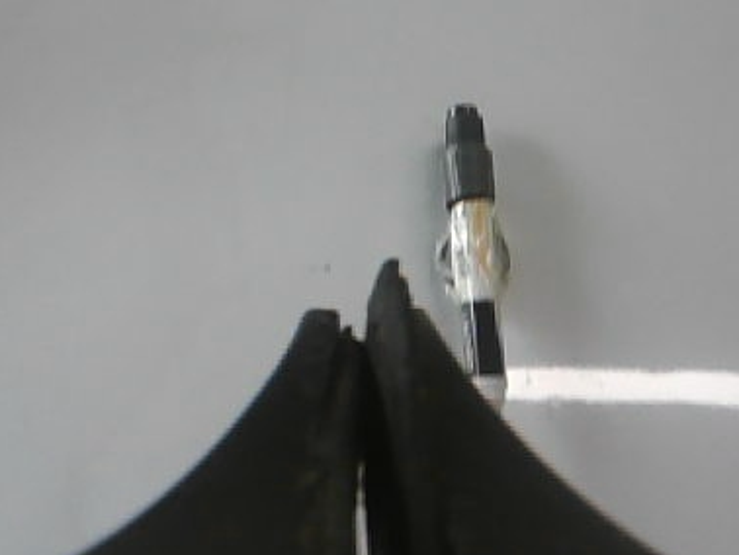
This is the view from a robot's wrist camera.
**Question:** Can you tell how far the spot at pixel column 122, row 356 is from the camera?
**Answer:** 39.0 centimeters

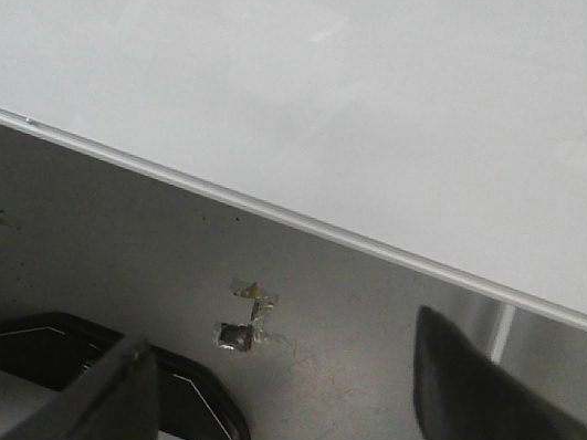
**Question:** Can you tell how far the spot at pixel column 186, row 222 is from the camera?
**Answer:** 108.4 centimeters

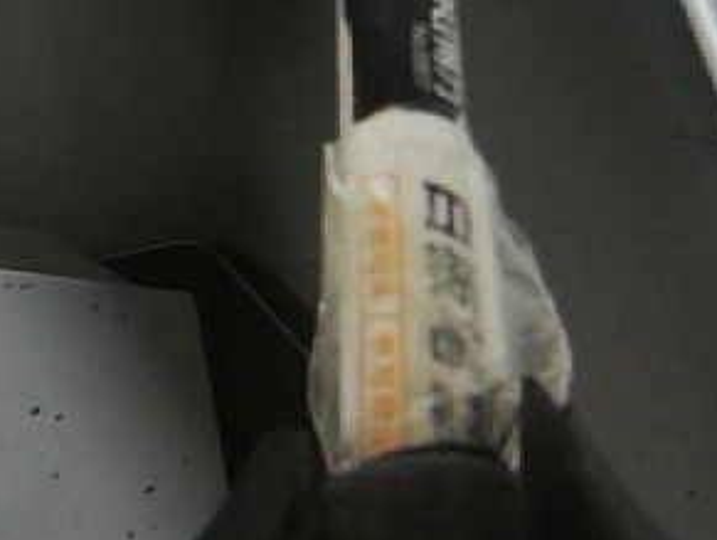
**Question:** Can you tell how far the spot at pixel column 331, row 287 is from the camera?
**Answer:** 12.5 centimeters

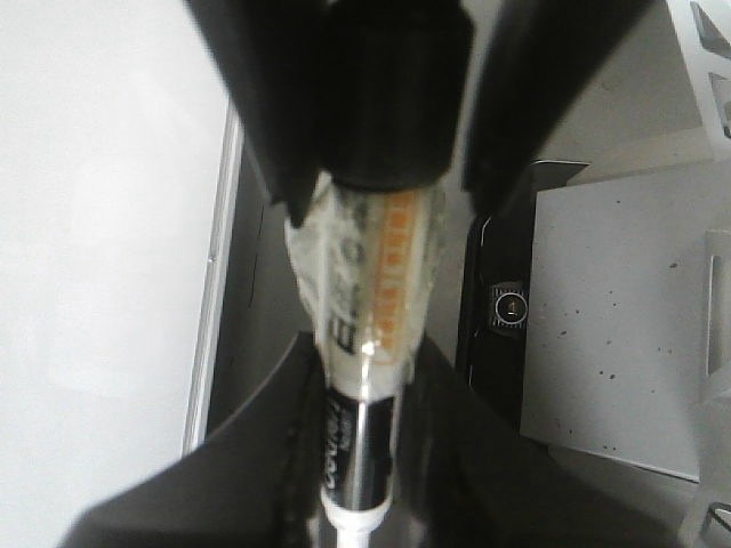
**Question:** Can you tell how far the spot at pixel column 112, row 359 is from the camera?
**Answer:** 35.3 centimeters

